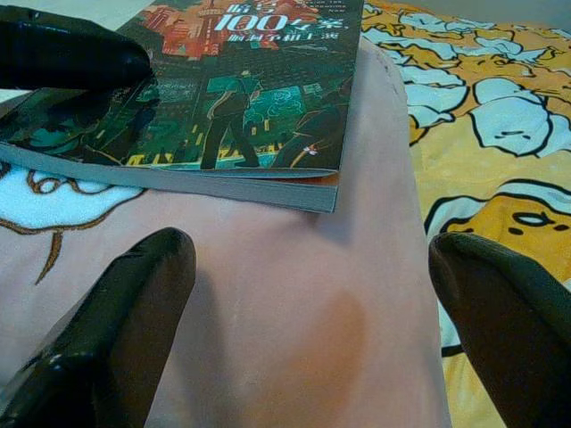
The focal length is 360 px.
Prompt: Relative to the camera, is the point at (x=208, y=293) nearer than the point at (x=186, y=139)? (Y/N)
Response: Y

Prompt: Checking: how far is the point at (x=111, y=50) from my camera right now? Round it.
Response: approximately 16 cm

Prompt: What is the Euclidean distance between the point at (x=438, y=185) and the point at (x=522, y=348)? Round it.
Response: approximately 30 cm

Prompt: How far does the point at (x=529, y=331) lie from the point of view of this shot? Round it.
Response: approximately 7 cm

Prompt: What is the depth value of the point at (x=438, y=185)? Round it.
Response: approximately 35 cm

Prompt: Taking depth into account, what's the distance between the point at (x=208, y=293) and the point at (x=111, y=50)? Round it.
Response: approximately 12 cm

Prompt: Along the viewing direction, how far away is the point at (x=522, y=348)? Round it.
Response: approximately 7 cm

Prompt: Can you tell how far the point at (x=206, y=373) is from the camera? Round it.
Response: approximately 11 cm

